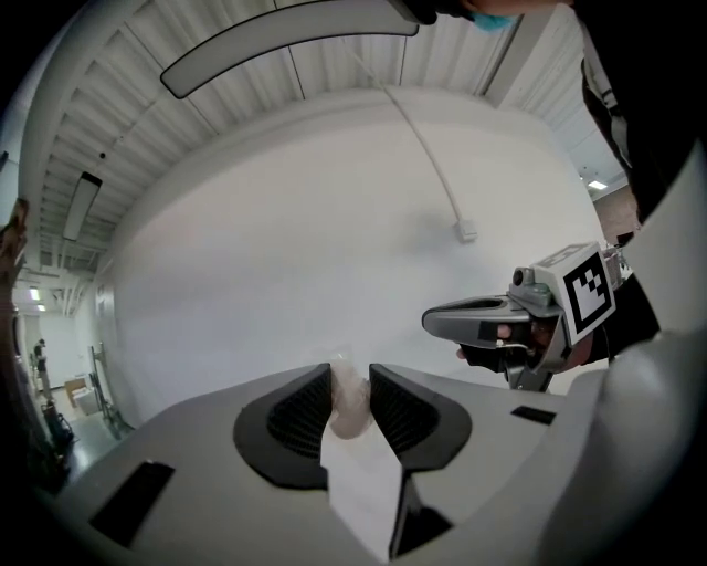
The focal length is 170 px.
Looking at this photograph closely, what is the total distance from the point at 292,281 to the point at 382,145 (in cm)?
79.9

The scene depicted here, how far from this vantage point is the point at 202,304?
0.68 m

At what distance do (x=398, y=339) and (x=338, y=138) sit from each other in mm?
1016

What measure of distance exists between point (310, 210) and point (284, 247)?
0.643 feet

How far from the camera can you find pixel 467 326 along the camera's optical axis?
142mm

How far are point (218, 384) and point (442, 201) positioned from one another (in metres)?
1.41

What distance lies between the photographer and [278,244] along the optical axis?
67.8cm

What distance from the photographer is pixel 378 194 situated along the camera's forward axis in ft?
2.19

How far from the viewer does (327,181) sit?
68.9 cm

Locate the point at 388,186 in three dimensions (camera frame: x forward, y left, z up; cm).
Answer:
(66.9, -16.9, 43.4)

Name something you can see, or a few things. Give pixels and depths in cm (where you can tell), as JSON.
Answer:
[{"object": "thin cable", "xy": [431, 157]}, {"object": "small socket", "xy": [466, 231], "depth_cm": 58.6}]

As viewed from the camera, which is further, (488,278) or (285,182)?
(285,182)

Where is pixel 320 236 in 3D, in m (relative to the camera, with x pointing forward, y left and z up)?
(0.668, 0.121, 0.197)

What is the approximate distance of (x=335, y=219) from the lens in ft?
2.20

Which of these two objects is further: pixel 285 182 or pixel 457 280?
pixel 285 182

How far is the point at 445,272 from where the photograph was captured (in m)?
0.62

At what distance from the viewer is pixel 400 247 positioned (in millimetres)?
643
